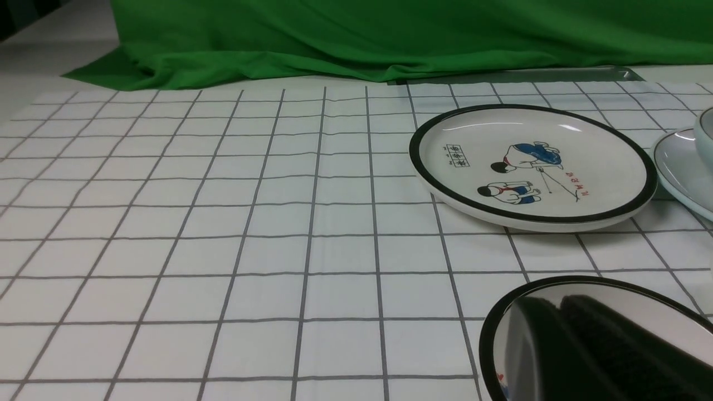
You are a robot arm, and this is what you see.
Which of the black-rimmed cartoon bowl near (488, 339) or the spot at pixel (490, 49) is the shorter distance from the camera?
Closer: the black-rimmed cartoon bowl near (488, 339)
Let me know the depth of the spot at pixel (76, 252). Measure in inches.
13.6 in or so.
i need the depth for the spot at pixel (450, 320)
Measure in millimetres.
Estimated at 292 mm.
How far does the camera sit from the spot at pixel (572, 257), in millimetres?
The camera is 336 mm from the spot at pixel (572, 257).
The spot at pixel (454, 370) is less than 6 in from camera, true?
No.
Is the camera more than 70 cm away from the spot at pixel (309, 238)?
No.
